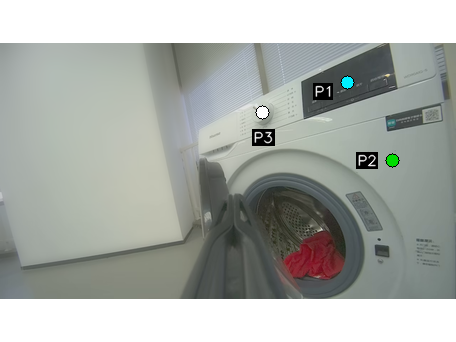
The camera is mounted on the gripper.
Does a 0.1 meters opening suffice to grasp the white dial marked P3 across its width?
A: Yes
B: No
A: Yes
